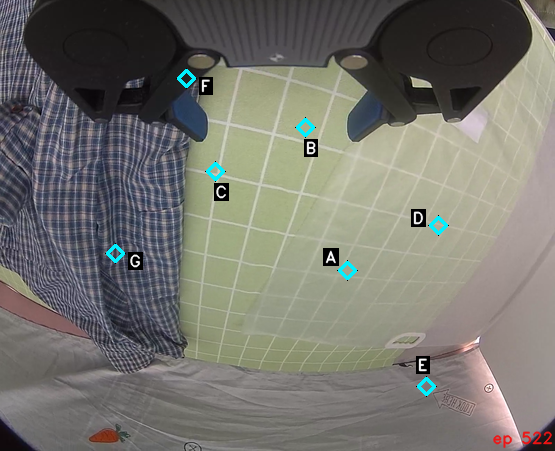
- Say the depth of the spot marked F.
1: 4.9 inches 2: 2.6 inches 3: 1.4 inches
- 2: 2.6 inches
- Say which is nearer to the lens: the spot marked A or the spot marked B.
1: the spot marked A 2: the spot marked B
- 2: the spot marked B
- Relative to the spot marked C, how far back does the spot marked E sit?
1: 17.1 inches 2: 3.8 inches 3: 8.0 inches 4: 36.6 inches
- 3: 8.0 inches
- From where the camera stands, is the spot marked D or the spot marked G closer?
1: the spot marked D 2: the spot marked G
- 2: the spot marked G
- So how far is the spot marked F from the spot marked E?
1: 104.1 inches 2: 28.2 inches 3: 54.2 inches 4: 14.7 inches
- 2: 28.2 inches
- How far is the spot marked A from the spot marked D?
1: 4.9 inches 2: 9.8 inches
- 1: 4.9 inches
